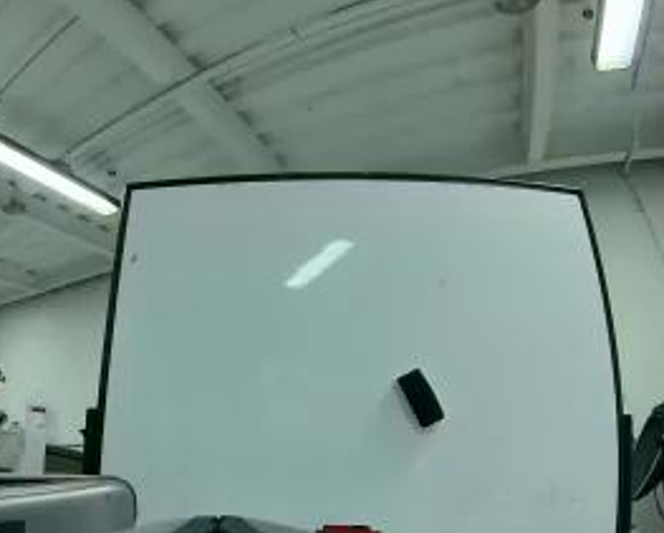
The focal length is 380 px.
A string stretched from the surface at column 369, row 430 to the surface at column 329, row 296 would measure 262 mm.
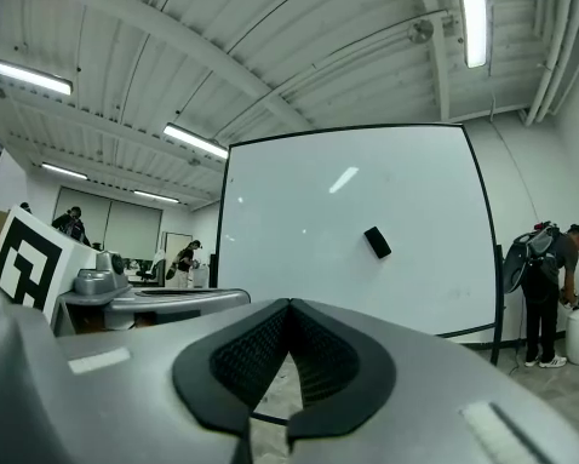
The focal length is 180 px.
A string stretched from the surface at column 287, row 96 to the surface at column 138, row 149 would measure 2609 mm.
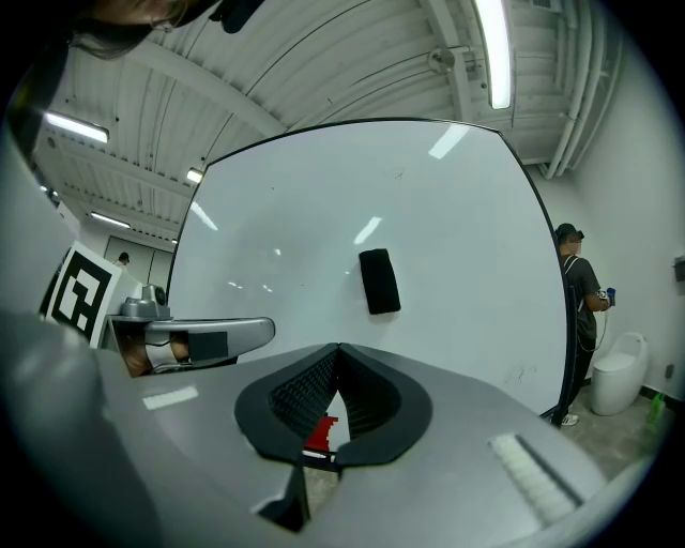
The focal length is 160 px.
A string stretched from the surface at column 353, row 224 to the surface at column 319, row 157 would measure 222 mm.
